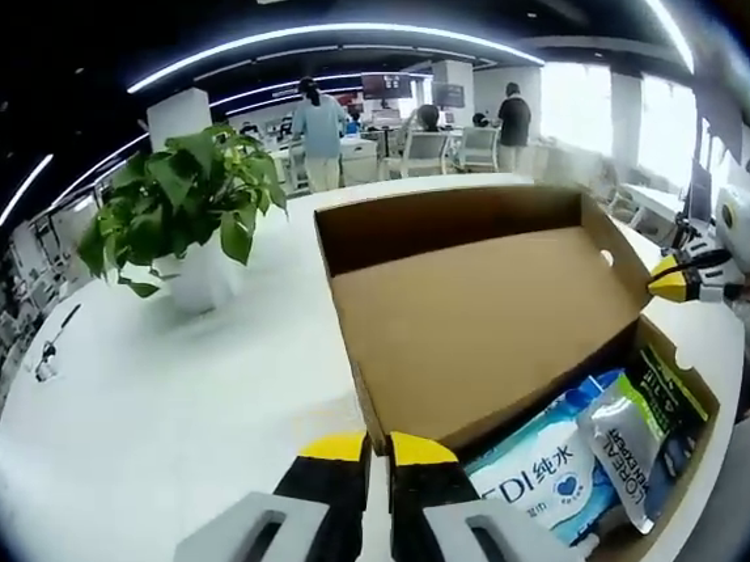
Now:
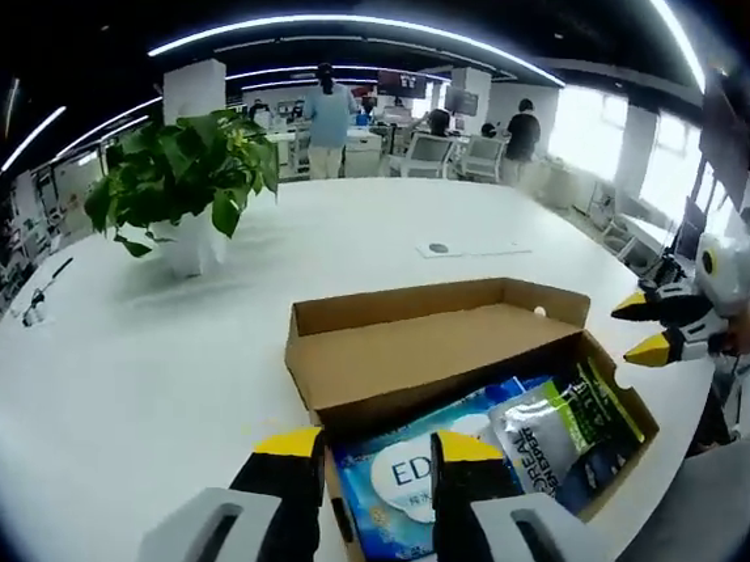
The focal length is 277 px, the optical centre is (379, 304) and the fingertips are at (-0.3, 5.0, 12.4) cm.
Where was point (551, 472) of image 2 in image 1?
[639, 470]
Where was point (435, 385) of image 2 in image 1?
[520, 403]
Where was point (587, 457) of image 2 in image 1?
[664, 447]
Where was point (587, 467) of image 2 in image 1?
[666, 456]
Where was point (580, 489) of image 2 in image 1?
[663, 480]
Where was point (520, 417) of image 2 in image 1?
[604, 419]
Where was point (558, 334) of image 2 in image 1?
[619, 323]
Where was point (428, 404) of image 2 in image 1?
[511, 422]
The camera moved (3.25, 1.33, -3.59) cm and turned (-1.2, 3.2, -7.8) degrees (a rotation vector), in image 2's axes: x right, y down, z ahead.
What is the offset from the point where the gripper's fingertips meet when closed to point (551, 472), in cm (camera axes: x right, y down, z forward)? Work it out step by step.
In image 1: (639, 470)
Lens distortion: too large to triangulate
Depth ≈ 14.7 cm
Right of the camera ≈ 12.7 cm
Down from the camera ≈ 12.4 cm
From the fingertips = (right, down, depth) - fingertips = (12.7, 12.4, 14.7) - (-0.3, 5.0, 12.4) = (13.0, 7.4, 2.3) cm
Between the fingers? no
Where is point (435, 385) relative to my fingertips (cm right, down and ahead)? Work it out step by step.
In image 1: (520, 403)
Lens distortion: too large to triangulate
Depth ≈ 19.9 cm
Right of the camera ≈ 4.2 cm
Down from the camera ≈ 6.1 cm
From the fingertips = (right, down, depth) - fingertips = (4.2, 6.1, 19.9) - (-0.3, 5.0, 12.4) = (4.5, 1.1, 7.5) cm
Between the fingers? no
